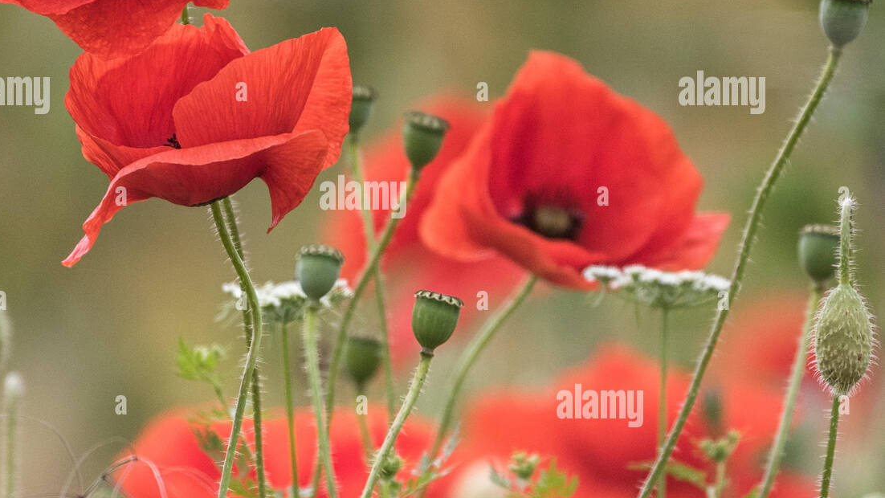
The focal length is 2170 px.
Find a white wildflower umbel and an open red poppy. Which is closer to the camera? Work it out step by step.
White wildflower umbel: pixel (659, 286), depth ≈ 47.7 cm
Open red poppy: pixel (573, 182), depth ≈ 53.2 cm
Compare the depths: 47.7 < 53.2
Closer: white wildflower umbel
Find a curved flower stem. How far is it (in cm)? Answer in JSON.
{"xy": [721, 315], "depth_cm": 41.9}
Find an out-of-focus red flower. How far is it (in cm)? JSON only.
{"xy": [635, 446], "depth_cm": 53.7}
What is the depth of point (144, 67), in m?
0.418
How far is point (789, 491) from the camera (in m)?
0.549
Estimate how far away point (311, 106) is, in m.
0.402
